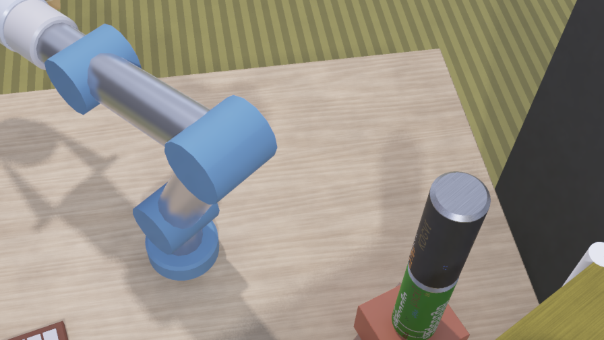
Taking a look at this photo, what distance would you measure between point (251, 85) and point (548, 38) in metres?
1.422

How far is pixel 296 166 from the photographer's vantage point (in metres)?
1.089

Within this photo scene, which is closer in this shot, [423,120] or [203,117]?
[203,117]

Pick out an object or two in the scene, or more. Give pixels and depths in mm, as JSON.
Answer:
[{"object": "can", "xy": [448, 229], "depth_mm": 643}]

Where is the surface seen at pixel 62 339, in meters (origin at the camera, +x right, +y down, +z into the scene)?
(-0.294, 0.208, 0.908)

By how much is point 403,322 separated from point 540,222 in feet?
2.412

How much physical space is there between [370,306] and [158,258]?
0.283 m

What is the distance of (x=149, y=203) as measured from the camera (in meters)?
0.890

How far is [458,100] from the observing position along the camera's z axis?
3.848ft

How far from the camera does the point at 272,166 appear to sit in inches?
42.77

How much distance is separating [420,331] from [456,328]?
62 mm

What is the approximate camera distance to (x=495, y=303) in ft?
3.183

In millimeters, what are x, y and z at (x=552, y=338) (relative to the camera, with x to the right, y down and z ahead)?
(166, 111, 489)

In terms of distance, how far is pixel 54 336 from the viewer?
907 millimetres

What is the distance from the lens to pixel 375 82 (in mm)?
1190

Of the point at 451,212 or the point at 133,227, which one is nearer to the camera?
the point at 451,212

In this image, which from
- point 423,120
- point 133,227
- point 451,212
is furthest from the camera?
point 423,120

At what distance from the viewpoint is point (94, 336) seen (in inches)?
36.44
